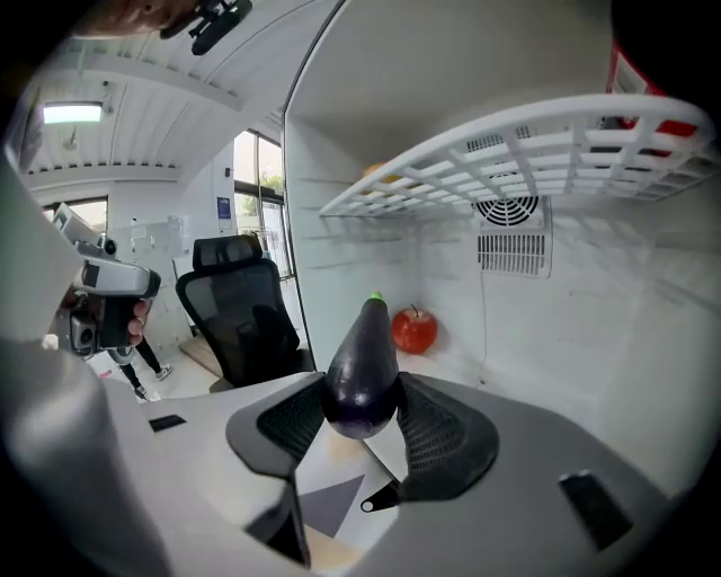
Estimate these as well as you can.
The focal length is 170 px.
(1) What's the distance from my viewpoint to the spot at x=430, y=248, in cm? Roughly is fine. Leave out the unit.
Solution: 27
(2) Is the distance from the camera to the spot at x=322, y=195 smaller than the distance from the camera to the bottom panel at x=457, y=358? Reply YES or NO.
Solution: YES
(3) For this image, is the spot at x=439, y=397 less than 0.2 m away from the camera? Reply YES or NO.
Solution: YES
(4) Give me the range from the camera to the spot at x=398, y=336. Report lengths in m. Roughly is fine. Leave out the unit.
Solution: 0.28
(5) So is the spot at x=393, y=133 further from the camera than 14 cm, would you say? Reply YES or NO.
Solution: YES
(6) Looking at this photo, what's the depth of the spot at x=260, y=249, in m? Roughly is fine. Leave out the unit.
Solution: 0.82
